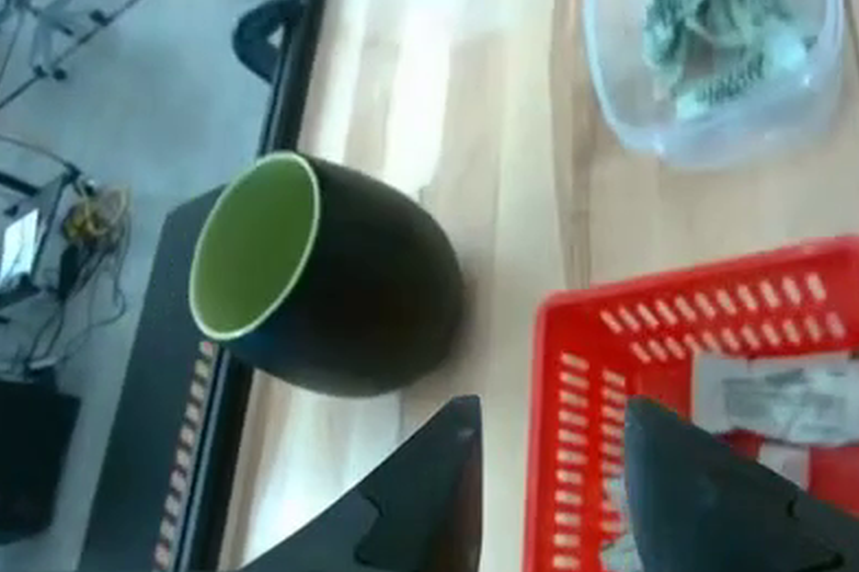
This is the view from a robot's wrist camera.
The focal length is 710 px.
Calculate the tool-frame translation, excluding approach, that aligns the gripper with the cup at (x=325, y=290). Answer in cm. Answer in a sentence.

The alignment correction needed for the cup at (x=325, y=290) in gripper coordinates is 7.5 cm left and 3.4 cm down.

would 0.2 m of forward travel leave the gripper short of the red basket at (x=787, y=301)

no

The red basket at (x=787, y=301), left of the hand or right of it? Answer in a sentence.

Compared with the jaws, the red basket at (x=787, y=301) is off to the right.

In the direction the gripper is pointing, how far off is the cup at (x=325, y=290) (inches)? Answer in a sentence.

In the pointing direction, the distance still to close between the jaws and the cup at (x=325, y=290) is 6.6 in.

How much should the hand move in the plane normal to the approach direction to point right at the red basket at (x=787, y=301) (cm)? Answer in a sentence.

To line the gripper up with the red basket at (x=787, y=301) in its own frame, it should move 8.5 cm right and 2.1 cm down.

